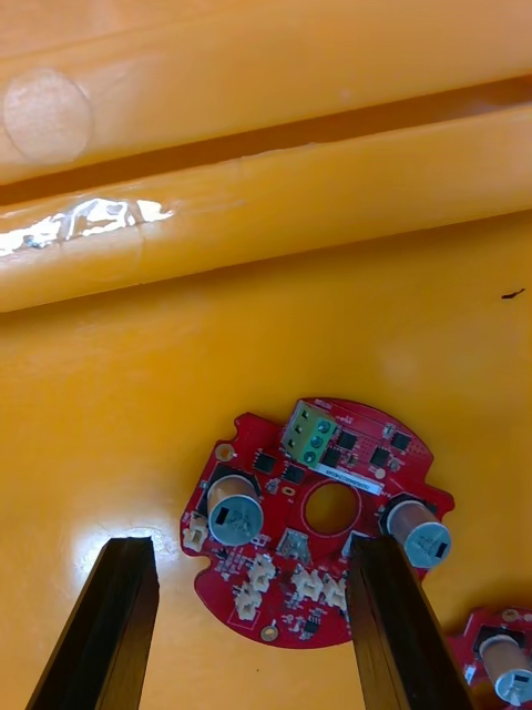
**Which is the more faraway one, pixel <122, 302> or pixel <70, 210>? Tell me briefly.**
Pixel <122, 302>.

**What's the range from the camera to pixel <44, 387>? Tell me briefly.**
The depth is 137 mm.

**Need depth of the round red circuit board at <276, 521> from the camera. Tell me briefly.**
Around 145 mm.

